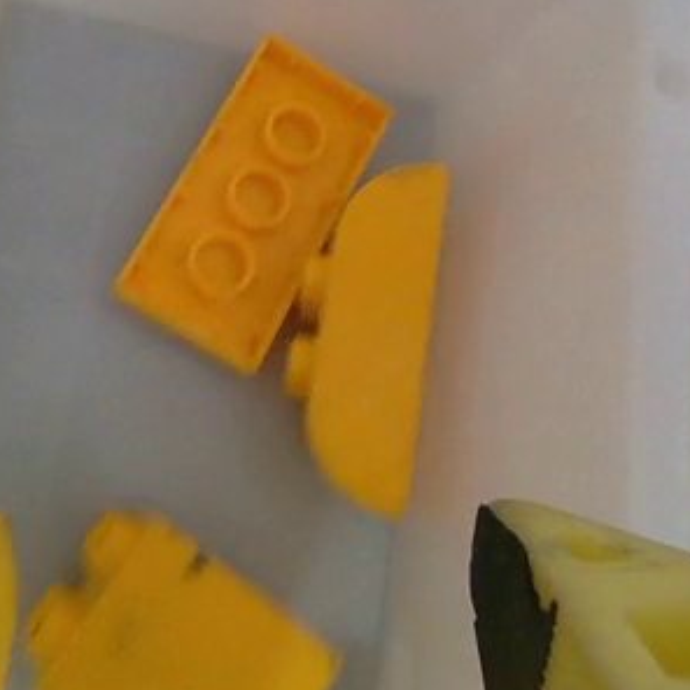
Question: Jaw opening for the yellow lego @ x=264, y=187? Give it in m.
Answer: 0.030

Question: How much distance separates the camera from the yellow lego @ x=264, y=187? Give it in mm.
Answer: 185

